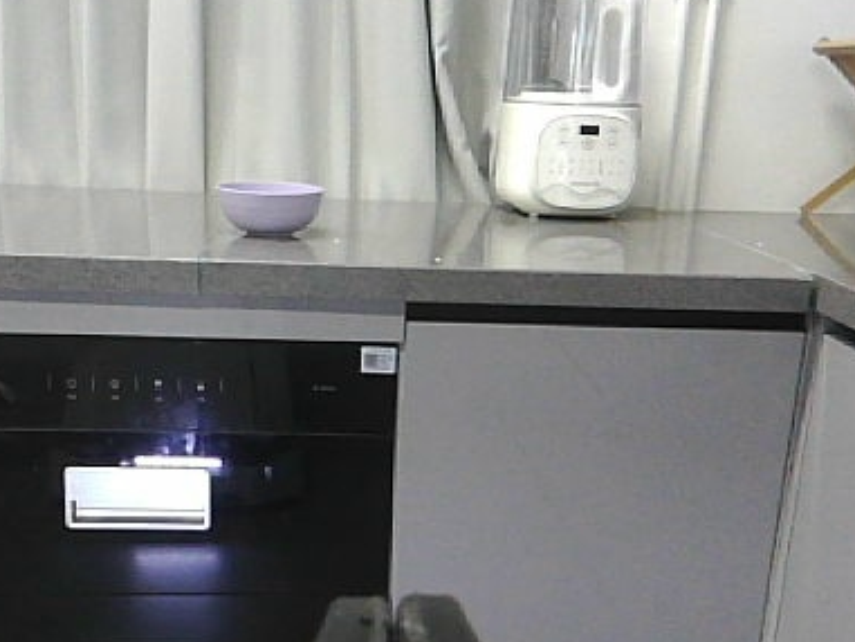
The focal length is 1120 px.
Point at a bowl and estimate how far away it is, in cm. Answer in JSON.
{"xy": [268, 209], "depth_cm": 132.9}
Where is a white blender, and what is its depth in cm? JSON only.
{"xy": [566, 138], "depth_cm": 160.6}
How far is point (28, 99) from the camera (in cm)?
175.6
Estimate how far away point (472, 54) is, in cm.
180.8
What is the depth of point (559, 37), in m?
1.68
